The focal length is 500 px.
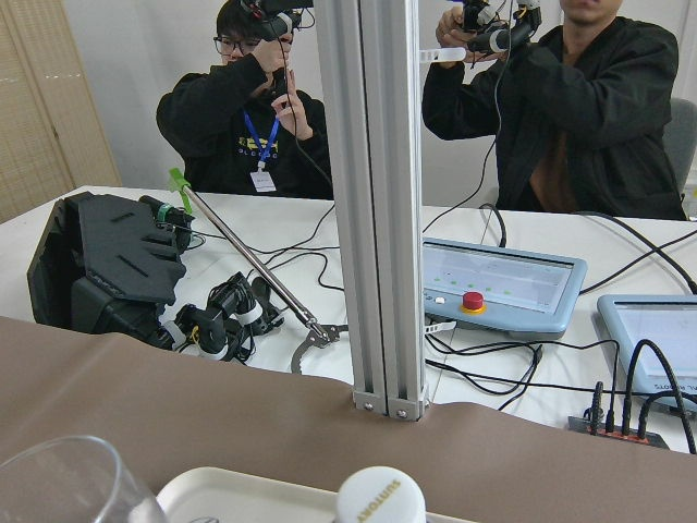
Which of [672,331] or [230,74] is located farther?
[230,74]

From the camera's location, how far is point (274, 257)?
100.8 centimetres

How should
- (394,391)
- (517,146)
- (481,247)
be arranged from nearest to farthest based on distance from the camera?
1. (394,391)
2. (481,247)
3. (517,146)

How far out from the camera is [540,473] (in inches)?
16.03

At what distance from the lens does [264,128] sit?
52.73 inches

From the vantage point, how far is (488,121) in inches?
56.16

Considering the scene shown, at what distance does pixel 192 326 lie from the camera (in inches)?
30.01

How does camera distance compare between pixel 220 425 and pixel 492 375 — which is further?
pixel 492 375

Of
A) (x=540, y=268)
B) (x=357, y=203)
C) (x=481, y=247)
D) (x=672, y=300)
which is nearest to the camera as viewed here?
(x=357, y=203)

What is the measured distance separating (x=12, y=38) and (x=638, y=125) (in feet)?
6.972

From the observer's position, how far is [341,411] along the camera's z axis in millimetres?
482

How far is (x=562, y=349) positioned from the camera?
2.261ft

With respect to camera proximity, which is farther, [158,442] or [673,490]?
[158,442]

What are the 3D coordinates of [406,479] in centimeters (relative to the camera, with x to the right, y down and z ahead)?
(2.5, 9.5, 21.8)

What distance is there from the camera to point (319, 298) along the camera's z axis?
0.866 meters

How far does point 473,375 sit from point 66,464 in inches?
20.71

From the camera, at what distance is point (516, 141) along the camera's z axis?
4.364 ft

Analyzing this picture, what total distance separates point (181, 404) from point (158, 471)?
0.081m

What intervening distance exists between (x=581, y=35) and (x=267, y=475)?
1243mm

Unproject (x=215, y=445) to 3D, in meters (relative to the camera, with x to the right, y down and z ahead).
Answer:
(-0.124, 0.171, 0.465)

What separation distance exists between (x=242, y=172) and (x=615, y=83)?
94.4cm

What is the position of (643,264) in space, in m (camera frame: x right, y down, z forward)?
(0.499, 0.007, 0.856)

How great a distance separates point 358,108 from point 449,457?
11.55 inches
